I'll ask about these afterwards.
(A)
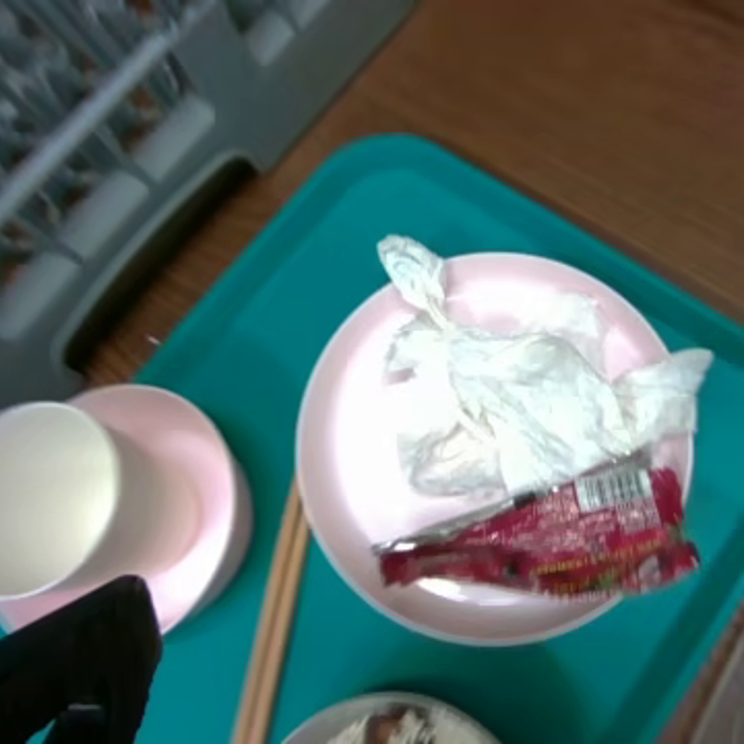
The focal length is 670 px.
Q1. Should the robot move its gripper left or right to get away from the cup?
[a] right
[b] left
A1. a

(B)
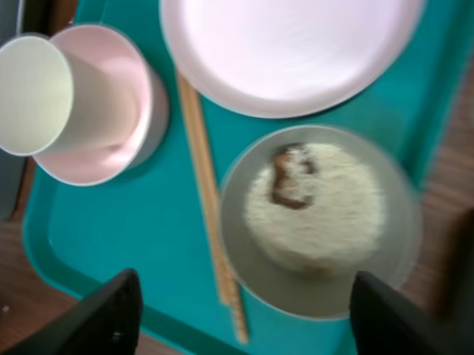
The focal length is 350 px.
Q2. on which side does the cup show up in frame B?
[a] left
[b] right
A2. a

